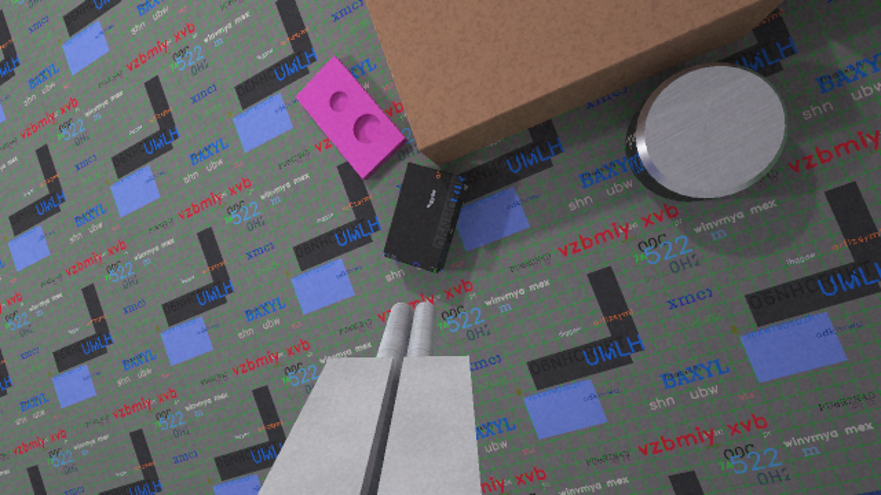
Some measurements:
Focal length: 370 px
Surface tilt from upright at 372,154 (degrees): 90
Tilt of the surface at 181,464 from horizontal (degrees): 0
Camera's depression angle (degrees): 77
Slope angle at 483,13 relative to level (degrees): 0
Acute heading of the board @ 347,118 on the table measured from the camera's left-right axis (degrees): 50
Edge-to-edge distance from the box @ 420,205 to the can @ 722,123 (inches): 4.6
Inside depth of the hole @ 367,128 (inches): 0.2
